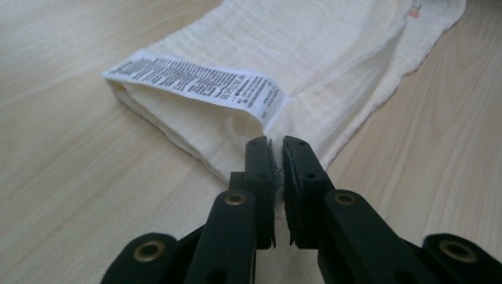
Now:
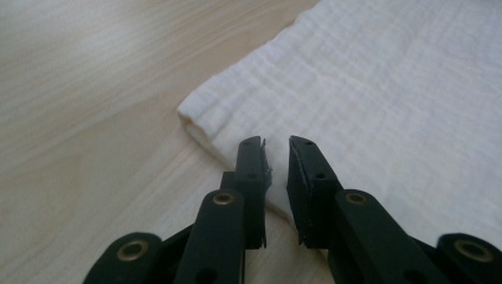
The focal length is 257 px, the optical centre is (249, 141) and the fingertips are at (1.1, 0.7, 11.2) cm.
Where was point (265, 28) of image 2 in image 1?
[197, 13]
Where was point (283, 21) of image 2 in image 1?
[214, 7]
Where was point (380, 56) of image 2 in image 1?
[296, 30]
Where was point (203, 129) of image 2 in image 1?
[132, 94]
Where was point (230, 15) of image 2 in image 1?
[166, 4]
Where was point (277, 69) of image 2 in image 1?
[200, 42]
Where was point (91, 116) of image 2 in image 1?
[28, 88]
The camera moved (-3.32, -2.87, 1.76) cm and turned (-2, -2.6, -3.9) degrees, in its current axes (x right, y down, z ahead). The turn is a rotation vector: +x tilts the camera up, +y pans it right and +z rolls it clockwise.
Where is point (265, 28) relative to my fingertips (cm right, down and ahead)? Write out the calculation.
Match in image 1: (197, 13)
Lens distortion: small
Corrected for the turn = (197, 13) rotated by (2, 2.6, 3.9) degrees = (217, 0)
Shift in x = 217 − 265 = -48 px
Pixels from centre = 217 − 249 = -32 px
Depth = (focal length × move right − pixels from centre × move ahead) ÷ shift = (257 × (-3.32) − (-32) × 1.76) ÷ (-48) = (-853.24 − (-56.32)) ÷ (-48) = -796.92 ÷ (-48) = 16.6 cm
Right of the camera = (x − centre x) × depth ÷ focal length = (265 − 249) × 16.6 ÷ 257 = 1.0 cm
Down from the camera = (y − centre y) × depth ÷ focal length = (28 − 141) × 16.6 ÷ 257 = -7.3 cm
Offset = (right, down, depth) − fingertips = (1.0, -7.3, 16.6) − (1.1, 0.7, 11.2) = (-0.1, -8.0, 5.4) cm
Is that point where the fingertips would close? no
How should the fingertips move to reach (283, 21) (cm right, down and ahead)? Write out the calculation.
Match in image 1: (214, 7)
Lens distortion: small
Corrected for the turn = (214, 7) rotated by (2, 2.6, 3.9) degrees = (235, -6)
Shift in x = 235 − 283 = -48 px
Pixels from centre = 235 − 249 = -14 px
Depth = (focal length × move right − pixels from centre × move ahead) ÷ shift = (257 × (-3.32) − (-14) × 1.76) ÷ (-48) = (-853.24 − (-24.64)) ÷ (-48) = -828.6 ÷ (-48) = 17.3 cm
Right of the camera = (x − centre x) × depth ÷ focal length = (283 − 249) × 17.3 ÷ 257 = 2.3 cm
Down from the camera = (y − centre y) × depth ÷ focal length = (21 − 141) × 17.3 ÷ 257 = -8.1 cm
Offset = (right, down, depth) − fingertips = (2.3, -8.1, 17.3) − (1.1, 0.7, 11.2) = (1.2, -8.8, 6.1) cm
Is that point where the fingertips would close? no
